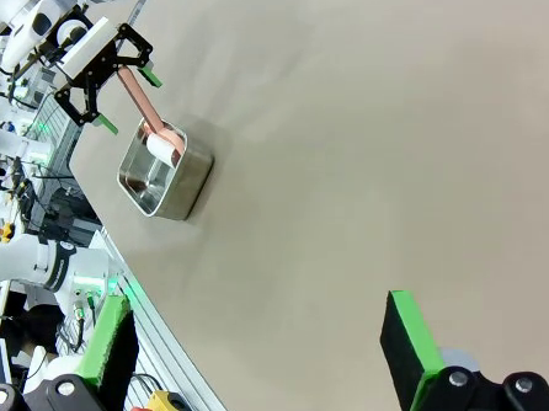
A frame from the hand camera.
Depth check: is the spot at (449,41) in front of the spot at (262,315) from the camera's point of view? yep
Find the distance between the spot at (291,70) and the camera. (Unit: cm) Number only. 56
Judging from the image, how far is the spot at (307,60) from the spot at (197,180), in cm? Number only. 22
